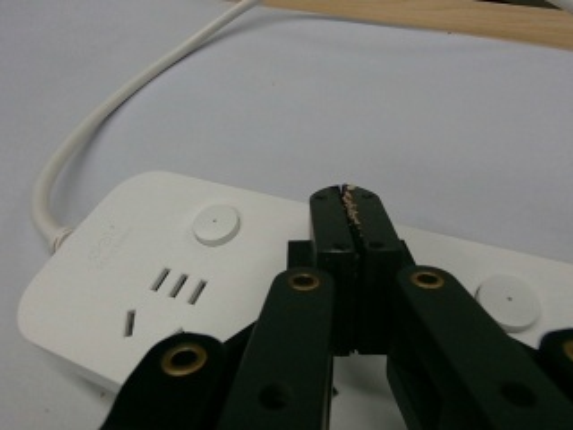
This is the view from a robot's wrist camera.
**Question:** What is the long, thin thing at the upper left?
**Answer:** It's a white cable.

**Question:** Let me know the depth of the spot at pixel (74, 117). Answer in a sentence.
**Answer:** From the viewpoint of this photo, the spot at pixel (74, 117) is 23.9 centimetres away.

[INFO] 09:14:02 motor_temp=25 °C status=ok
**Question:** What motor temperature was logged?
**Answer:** The logged motor temperature was 25 °C.

**Question:** camera to the switch button at (217, 224) distance pls
Answer in a sentence.
**Answer:** In camera coordinates, the switch button at (217, 224) has a depth of 11.9 centimetres.

**Question:** I'd like the distance from the camera to the spot at pixel (502, 65). Answer in a sentence.
**Answer:** The distance from the camera to the spot at pixel (502, 65) is 21.0 centimetres.

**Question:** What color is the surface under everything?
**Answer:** Pale bluish white.

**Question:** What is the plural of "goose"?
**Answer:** Geese.

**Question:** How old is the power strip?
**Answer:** Can't tell from the photo.

